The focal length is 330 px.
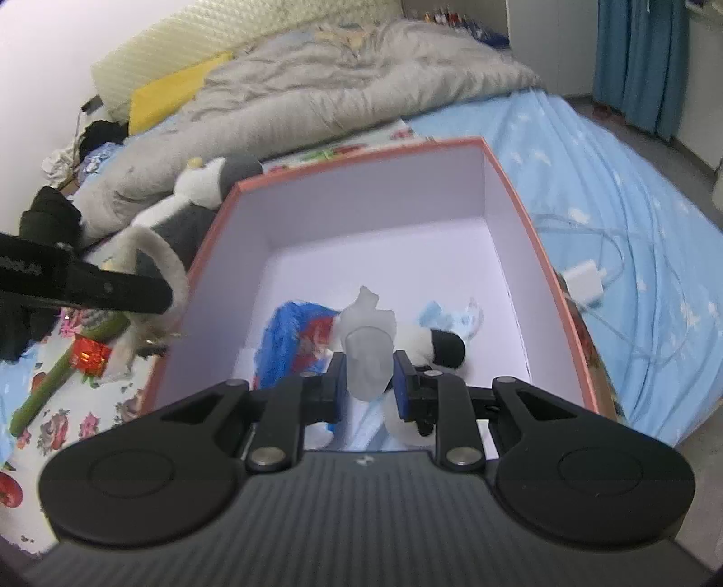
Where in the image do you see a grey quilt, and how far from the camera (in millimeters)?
(339, 81), 725 millimeters

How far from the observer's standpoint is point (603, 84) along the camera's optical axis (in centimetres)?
149.4

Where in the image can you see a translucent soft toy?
(368, 343)

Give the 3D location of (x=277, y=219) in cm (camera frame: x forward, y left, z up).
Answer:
(42.9, 11.8, 7.8)

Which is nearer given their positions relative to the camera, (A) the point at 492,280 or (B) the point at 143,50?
(A) the point at 492,280

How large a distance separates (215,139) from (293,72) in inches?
13.46

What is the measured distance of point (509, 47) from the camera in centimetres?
134.1

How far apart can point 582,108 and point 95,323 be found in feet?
8.275

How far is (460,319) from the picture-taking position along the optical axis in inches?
12.86

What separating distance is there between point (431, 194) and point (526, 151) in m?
0.249

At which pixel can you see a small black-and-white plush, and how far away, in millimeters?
[434, 346], 264 millimeters

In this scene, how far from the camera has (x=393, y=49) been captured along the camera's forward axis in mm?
823

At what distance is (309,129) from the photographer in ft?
2.007

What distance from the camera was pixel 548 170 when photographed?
1.501 feet

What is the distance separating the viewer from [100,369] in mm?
381

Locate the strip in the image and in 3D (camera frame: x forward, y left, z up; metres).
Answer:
[158,253], at (0.171, 0.123, 0.015)

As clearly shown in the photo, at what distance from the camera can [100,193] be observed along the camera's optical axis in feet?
2.169

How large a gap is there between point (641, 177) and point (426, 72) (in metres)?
0.496

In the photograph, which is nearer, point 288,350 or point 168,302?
point 168,302

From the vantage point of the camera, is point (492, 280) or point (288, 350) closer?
point (288, 350)

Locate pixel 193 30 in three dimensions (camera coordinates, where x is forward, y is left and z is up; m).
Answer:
(1.255, 0.934, 1.336)
